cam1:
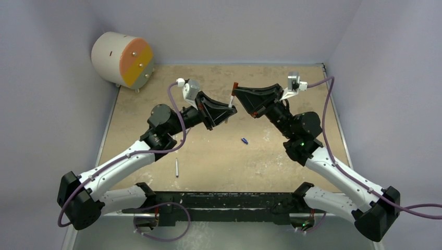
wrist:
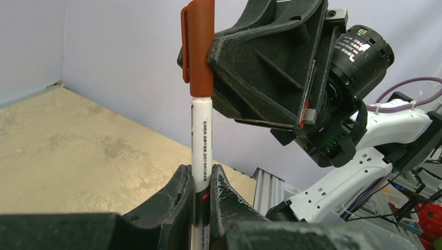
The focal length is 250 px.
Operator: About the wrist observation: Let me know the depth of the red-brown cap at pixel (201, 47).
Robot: 10.7 centimetres
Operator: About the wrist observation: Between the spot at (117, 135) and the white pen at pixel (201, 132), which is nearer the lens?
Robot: the white pen at pixel (201, 132)
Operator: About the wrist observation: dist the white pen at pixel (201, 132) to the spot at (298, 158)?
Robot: 71.6 centimetres
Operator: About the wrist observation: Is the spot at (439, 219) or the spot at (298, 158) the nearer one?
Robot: the spot at (298, 158)
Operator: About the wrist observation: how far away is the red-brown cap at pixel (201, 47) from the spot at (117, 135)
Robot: 66.6 centimetres
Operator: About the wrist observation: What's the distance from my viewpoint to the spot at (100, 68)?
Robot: 78.3 centimetres
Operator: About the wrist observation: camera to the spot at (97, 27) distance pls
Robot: 73.1 centimetres
